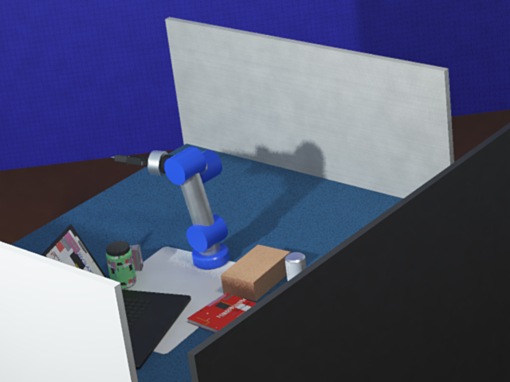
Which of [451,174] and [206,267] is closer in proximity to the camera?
[451,174]

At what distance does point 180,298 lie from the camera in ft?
13.253

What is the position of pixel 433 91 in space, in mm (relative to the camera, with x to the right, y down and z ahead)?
(500, -280, 4200)

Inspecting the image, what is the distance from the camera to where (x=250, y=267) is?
405.0 cm

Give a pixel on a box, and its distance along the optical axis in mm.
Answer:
[255, 273], 4019 mm

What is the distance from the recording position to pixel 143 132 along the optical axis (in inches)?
258.79

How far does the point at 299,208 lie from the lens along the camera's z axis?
446.7 cm

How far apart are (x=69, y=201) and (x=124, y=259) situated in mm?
2204

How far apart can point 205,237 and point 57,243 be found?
41.2cm

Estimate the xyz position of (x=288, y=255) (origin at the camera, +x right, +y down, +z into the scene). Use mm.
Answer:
(87, 168, 3937)

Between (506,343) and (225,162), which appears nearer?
(506,343)

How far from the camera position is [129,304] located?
13.262 ft

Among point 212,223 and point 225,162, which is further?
point 225,162

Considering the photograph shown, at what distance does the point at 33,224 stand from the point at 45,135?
58.5cm

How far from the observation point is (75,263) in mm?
4037

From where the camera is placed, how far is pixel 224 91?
4.758m

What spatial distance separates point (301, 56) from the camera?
447.5 cm

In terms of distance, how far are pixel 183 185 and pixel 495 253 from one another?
0.876 meters
